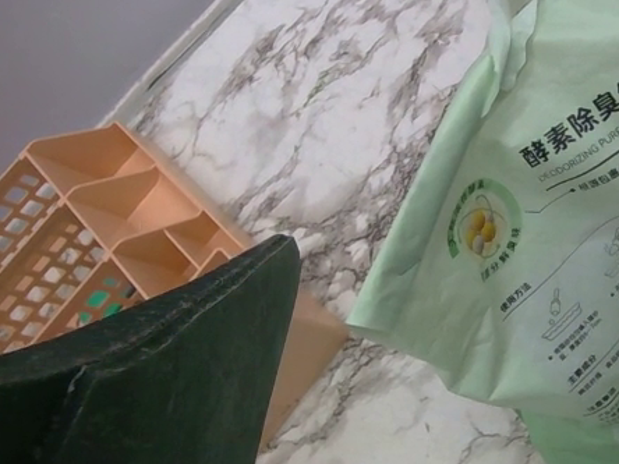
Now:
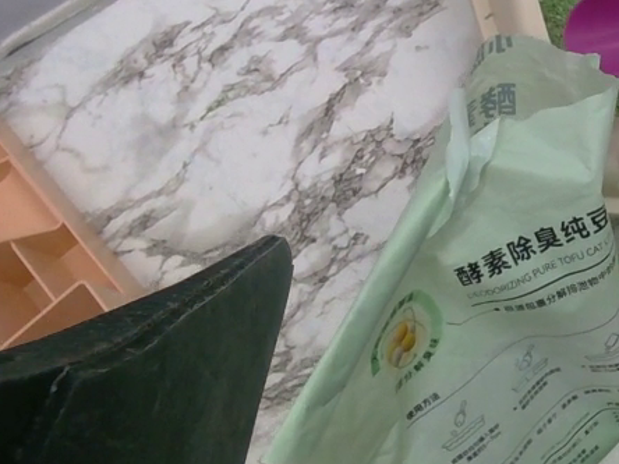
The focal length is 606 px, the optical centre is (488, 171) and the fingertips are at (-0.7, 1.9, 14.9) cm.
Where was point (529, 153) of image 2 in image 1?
[572, 22]
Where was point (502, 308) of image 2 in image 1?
[577, 188]
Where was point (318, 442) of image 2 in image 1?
[403, 312]
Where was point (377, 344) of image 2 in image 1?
[451, 227]
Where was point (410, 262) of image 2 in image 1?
[468, 143]
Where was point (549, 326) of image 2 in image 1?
out of view
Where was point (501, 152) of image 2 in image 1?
[543, 26]
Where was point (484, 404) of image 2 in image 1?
[578, 292]
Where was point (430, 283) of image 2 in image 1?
[498, 171]
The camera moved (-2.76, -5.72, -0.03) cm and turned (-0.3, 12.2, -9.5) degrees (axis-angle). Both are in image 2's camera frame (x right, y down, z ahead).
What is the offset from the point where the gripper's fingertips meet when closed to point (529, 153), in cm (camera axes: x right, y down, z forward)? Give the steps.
Match in image 1: (572, 22)
Lens distortion: small
Corrected for the turn = (572, 22) rotated by (0.3, -12.2, 9.5) degrees = (466, 25)
Parallax in y = 25 − 153 = -128 px
Pixels from centre = 25 − 171 = -146 px
Depth = (focal length × move down − pixels from centre × move ahead) / parallax = (606 × (-5.72) − (-146) × (-0.03)) / (-128) = (-3466.32 − 4.38) / (-128) = -3470.7 / (-128) = 27.1 cm
Right of the camera = (x − centre x) × depth / focal length = (529 − 488) × 27.1 / 606 = 1.8 cm
Down from the camera = (y − centre y) × depth / focal length = (153 − 171) × 27.1 / 606 = -0.8 cm
From the fingertips = (right, down, depth) − fingertips = (1.8, -0.8, 27.1) − (-0.7, 1.9, 14.9) = (2.5, -2.7, 12.2) cm
Would closing now pinch that exact spot? no
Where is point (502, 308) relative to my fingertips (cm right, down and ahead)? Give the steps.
Match in image 1: (577, 188)
Lens distortion: small
Corrected for the turn = (577, 188) rotated by (0.3, -12.2, 9.5) degrees = (444, 188)
Parallax in y = 188 − 308 = -120 px
Pixels from centre = 188 − 171 = 17 px
Depth = (focal length × move down − pixels from centre × move ahead) / parallax = (606 × (-5.72) − 17 × (-0.03)) / (-120) = (-3466.32 − (-0.51)) / (-120) = -3465.81 / (-120) = 28.9 cm
Right of the camera = (x − centre x) × depth / focal length = (502 − 488) × 28.9 / 606 = 0.7 cm
Down from the camera = (y − centre y) × depth / focal length = (308 − 171) × 28.9 / 606 = 6.5 cm
From the fingertips = (right, down, depth) − fingertips = (0.7, 6.5, 28.9) − (-0.7, 1.9, 14.9) = (1.4, 4.6, 14.0) cm
Would closing now pinch that exact spot? no
